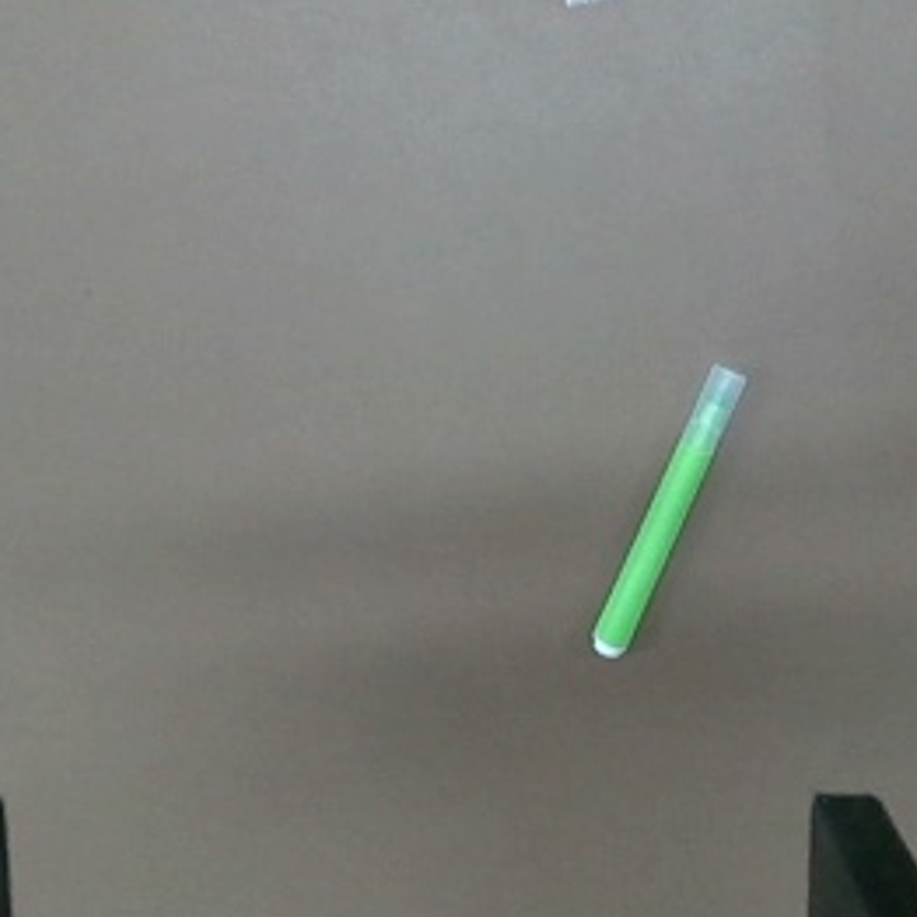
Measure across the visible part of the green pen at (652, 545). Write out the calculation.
Physical span ≈ 13.1 cm
Opposite edges: (603, 656), (730, 371)
Span in pixels = √((730 - 603)² + (656 - 371)²) = 312 px
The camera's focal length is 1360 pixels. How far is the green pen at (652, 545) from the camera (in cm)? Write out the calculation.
Distance = focal length × physical span / span in pixels = 1360 × 13.1 / 312 = 57.1 cm
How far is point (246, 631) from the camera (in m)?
0.593
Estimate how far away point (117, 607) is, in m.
0.595
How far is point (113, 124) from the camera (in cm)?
57.5
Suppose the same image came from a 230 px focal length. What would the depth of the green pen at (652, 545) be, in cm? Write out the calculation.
Distance = focal length × physical span / span in pixels = 230 × 13.1 / 312 = 9.7 cm
